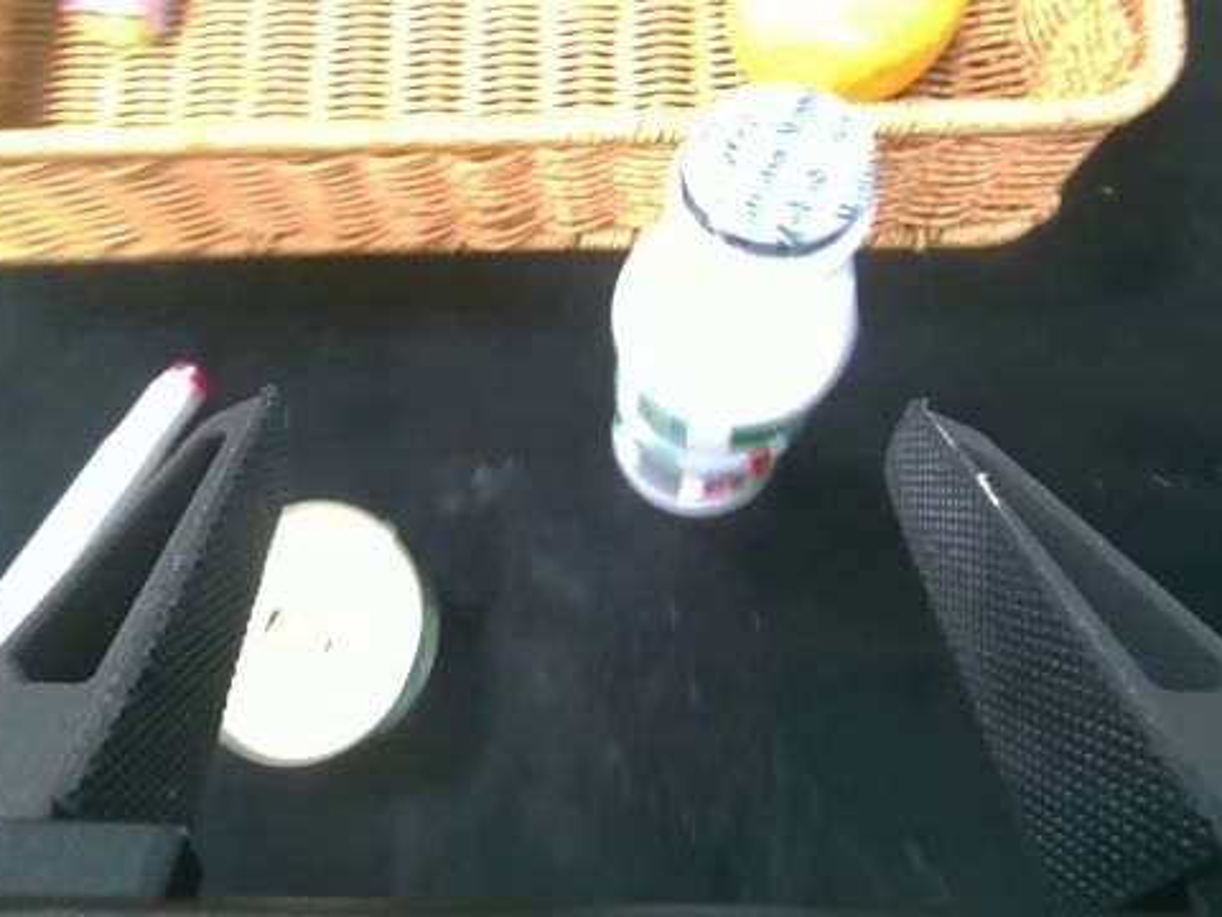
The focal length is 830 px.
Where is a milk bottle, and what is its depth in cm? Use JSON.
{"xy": [737, 281], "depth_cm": 14.1}
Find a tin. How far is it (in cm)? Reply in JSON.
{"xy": [319, 668], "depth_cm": 22.5}
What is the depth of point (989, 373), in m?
0.258
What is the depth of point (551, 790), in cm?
24.2
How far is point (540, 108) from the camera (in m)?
0.296
